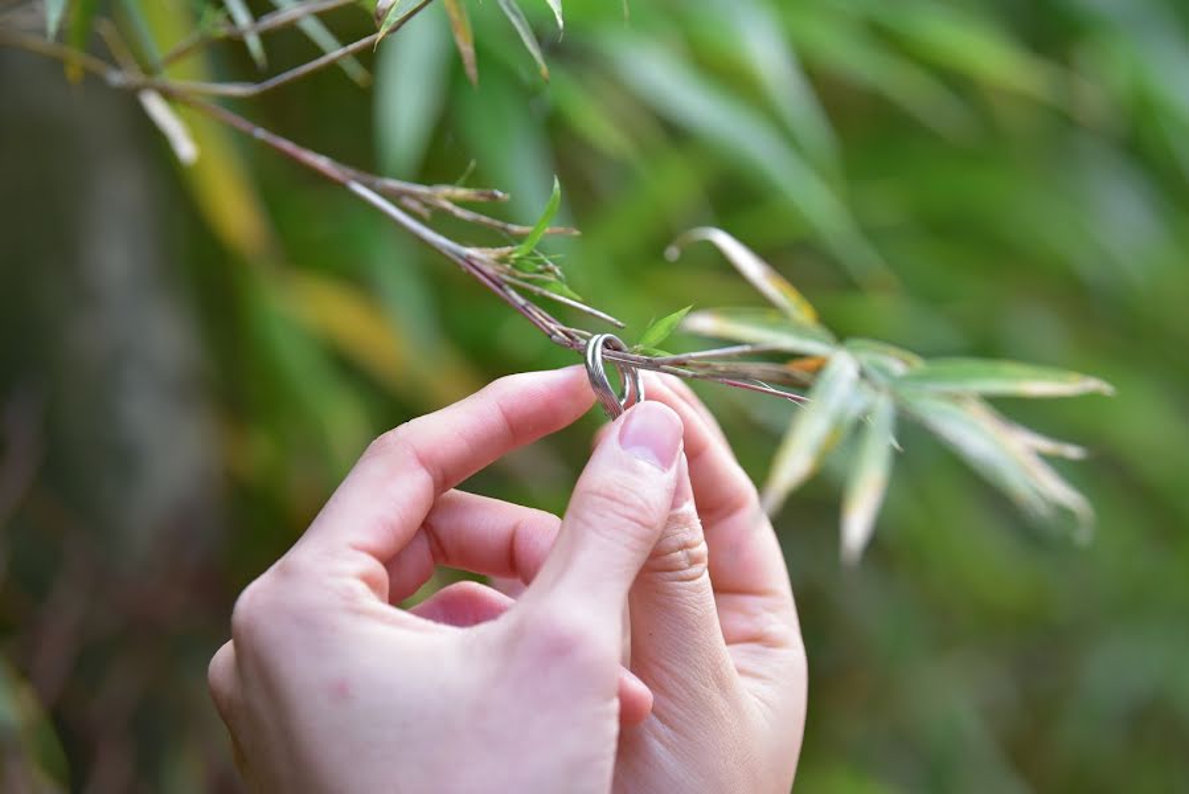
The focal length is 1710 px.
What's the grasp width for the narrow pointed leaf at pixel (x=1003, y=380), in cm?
0.9 cm
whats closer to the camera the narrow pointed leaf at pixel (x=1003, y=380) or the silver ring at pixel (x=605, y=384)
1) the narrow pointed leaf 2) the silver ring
2) the silver ring
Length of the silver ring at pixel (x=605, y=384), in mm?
19 mm
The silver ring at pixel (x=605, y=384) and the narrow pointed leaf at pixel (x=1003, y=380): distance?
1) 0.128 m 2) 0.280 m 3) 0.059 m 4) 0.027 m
1) 0.128 m
